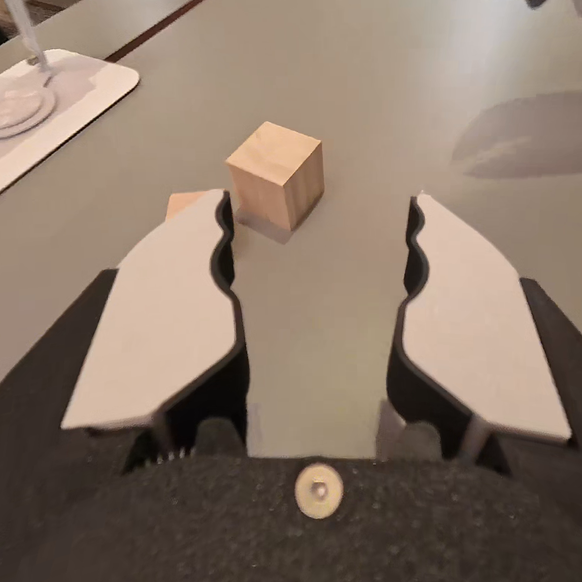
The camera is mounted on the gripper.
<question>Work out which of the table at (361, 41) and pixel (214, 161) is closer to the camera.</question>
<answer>It looks like pixel (214, 161) is nearer.</answer>
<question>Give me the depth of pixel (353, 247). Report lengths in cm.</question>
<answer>Roughly 28.1 cm.</answer>
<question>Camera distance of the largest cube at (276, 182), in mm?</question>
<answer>Close to 254 mm.</answer>
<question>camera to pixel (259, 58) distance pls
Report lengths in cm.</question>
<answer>41.2 cm, roughly.</answer>
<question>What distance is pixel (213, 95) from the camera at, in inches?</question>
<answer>About 15.3 in.</answer>
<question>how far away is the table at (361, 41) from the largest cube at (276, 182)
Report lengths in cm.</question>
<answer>Looks like 28.6 cm.</answer>
